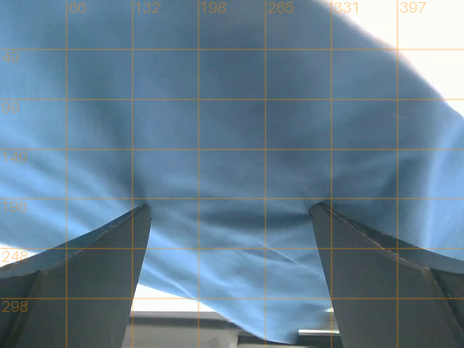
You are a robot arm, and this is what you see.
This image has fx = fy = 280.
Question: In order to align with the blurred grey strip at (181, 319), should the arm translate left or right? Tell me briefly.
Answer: Left for the blurred grey strip at (181, 319).

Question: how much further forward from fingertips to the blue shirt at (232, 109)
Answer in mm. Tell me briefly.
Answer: Looks like 12 mm.

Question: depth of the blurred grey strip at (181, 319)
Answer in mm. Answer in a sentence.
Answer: The camera is 279 mm from the blurred grey strip at (181, 319).

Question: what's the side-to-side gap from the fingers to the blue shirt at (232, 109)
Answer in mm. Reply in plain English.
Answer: 1 mm to the right to line up with the blue shirt at (232, 109).

